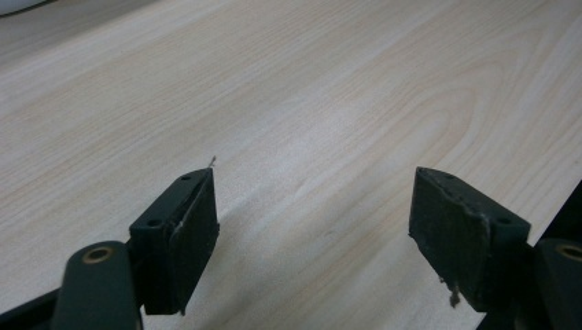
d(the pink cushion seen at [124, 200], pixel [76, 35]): Not in view.
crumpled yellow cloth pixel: No crumpled yellow cloth in view.
3D dist the worktop seen at [309, 103] to pixel [125, 113]: 8cm.
